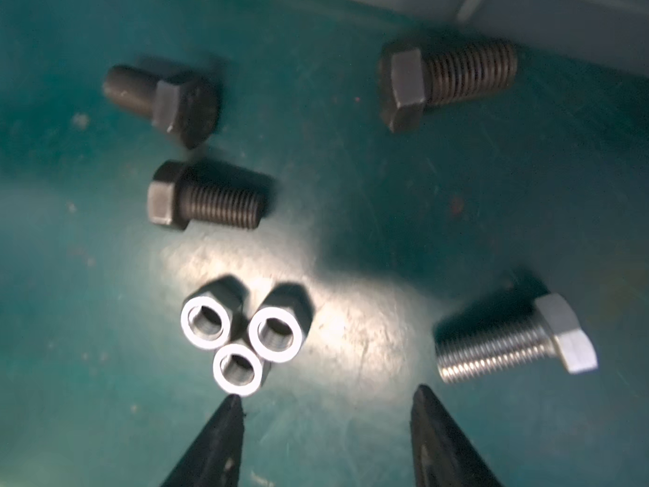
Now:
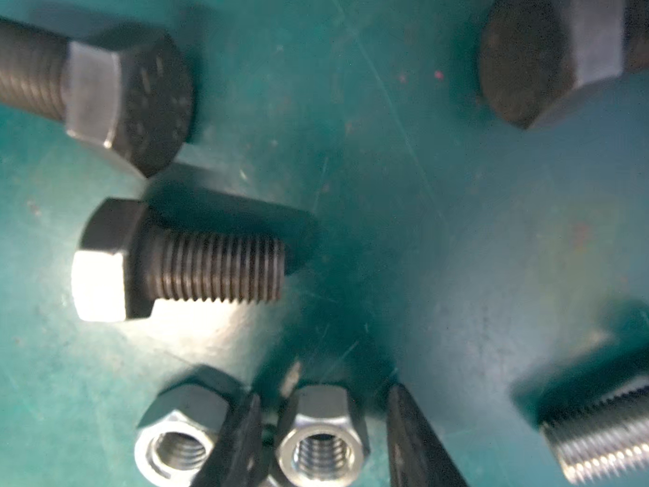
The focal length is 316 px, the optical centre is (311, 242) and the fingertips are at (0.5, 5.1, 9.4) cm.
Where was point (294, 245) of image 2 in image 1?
[270, 198]
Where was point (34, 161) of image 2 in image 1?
[133, 141]
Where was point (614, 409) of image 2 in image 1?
[479, 333]
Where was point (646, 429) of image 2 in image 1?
[495, 347]
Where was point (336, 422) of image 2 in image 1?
[285, 311]
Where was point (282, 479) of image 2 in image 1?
[248, 343]
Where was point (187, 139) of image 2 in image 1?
[212, 131]
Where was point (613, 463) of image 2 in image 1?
[471, 369]
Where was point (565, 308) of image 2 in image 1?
[456, 261]
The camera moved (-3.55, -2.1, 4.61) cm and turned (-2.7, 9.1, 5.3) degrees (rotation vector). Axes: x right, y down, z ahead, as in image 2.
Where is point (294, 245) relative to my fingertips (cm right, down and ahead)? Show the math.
Same point in image 1: (270, 198)
Lens distortion: small
Without the rotation = (270, 198) rotated by (2.7, -9.1, -5.3) degrees = (212, 187)
Disparity in x = 212 - 294 = -82 px
Pixels from centre = 212 - 311 = -99 px
Depth = (focal length * move right - pixels from centre * move ahead) / disparity = (316 * (-3.55) - (-99) * 4.61) / (-82) = (-1121.8 - (-456.39)) / (-82) = -665.41 / (-82) = 8.1 cm
Right of the camera = (x - centre x) * depth / focal length = (294 - 311) * 8.1 / 316 = -0.4 cm
Down from the camera = (y - centre y) * depth / focal length = (245 - 242) * 8.1 / 316 = 0.1 cm
From the fingertips = (right, down, depth) - fingertips = (-0.4, 0.1, 8.1) - (0.5, 5.1, 9.4) = (-0.9, -5.0, -1.3) cm
Between the fingers? no
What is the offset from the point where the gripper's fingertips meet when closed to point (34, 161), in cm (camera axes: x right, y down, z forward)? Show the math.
Same point in image 1: (133, 141)
Lens distortion: small, but non-square pixels can throw off triangulation
Depth by eye ≈ 7.7 cm
Right of the camera ≈ -6.8 cm
Down from the camera ≈ -1.8 cm
From the fingertips = (right, down, depth) - fingertips = (-6.8, -1.8, 7.7) - (0.5, 5.1, 9.4) = (-7.3, -6.9, -1.7) cm
Between the fingers? no
